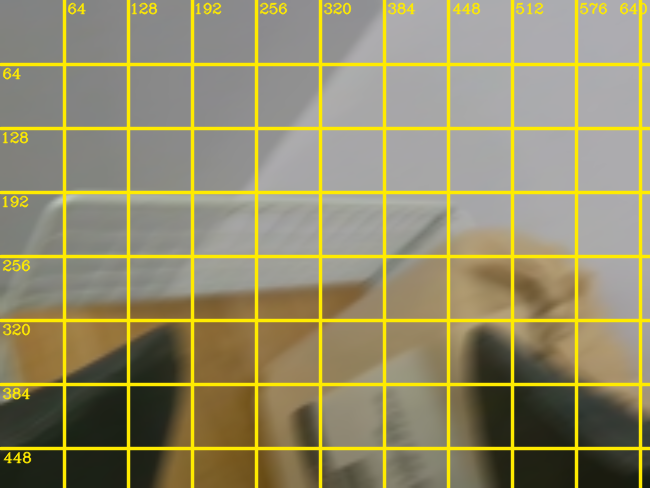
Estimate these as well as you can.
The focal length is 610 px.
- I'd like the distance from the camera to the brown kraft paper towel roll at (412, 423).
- 18.6cm.
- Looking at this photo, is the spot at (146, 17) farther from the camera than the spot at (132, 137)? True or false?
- False.
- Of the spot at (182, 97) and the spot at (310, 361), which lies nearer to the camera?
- The spot at (310, 361).
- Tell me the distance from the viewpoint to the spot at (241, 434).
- 24.9cm.
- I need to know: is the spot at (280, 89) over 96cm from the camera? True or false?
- False.
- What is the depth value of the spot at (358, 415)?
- 20.4cm.
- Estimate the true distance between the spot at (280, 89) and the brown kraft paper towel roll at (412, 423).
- 37.8cm.
